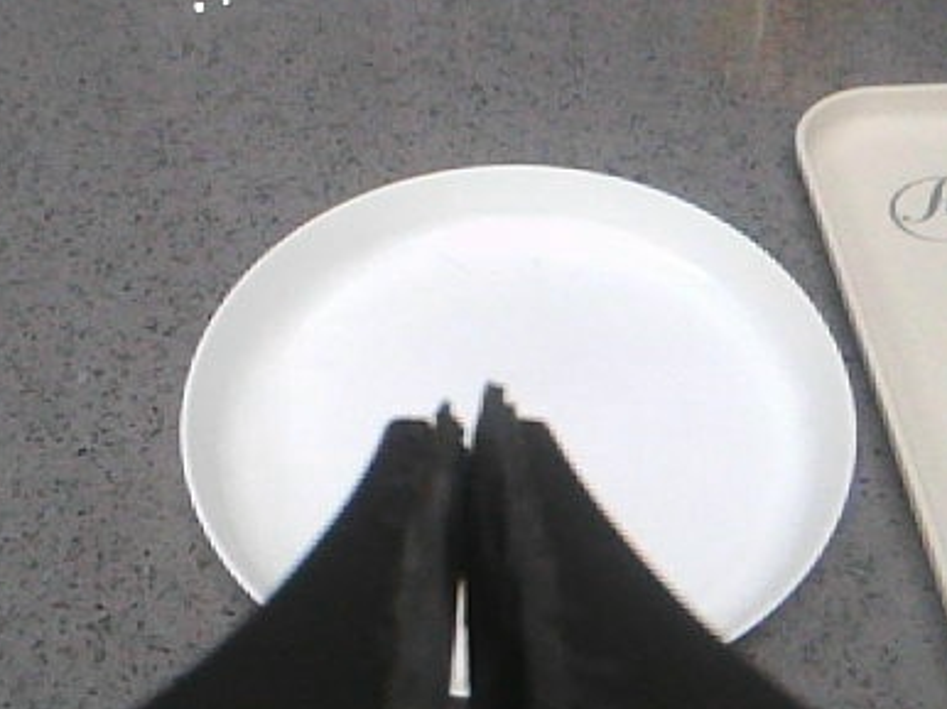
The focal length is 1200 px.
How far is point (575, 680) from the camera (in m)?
0.073
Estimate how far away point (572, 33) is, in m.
0.500
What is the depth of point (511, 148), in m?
0.449
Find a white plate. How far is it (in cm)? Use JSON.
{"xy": [631, 322], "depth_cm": 38.1}
